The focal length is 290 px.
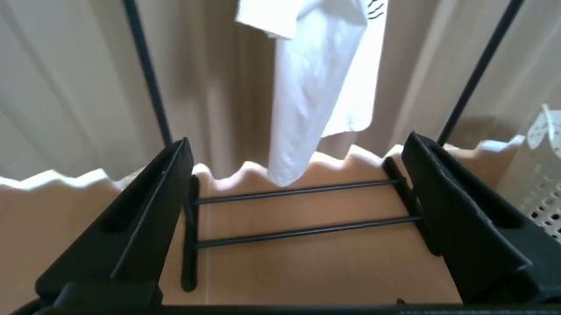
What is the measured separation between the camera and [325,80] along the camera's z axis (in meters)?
0.449

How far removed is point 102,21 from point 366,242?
3.094ft

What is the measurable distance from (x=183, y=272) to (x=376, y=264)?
56.8 centimetres

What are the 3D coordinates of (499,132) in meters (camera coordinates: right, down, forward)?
(0.947, -0.101, 1.205)

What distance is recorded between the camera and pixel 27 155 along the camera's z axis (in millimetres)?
950

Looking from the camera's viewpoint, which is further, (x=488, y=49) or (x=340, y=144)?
(x=340, y=144)

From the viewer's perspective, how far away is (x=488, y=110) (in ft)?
3.485

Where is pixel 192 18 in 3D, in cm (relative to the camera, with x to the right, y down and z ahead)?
(-19.8, -32.4, 67.1)

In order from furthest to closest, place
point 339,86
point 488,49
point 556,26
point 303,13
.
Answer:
point 556,26, point 488,49, point 339,86, point 303,13

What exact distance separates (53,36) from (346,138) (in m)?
0.909

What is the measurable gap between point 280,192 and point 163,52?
593 mm

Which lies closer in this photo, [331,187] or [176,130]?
[176,130]

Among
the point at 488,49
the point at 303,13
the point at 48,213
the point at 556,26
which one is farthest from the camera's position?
the point at 48,213

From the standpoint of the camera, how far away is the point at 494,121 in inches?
43.10

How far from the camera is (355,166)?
1.158 m

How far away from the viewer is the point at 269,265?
853mm

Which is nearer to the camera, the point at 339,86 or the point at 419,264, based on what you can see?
the point at 339,86

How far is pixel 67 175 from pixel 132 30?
0.802 metres

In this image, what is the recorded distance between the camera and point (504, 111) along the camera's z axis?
107.7 cm

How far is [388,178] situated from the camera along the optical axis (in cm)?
111.2

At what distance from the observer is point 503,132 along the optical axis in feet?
3.967

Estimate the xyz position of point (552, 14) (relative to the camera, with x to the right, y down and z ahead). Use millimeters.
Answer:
(789, -405, 813)

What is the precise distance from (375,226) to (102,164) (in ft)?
3.123
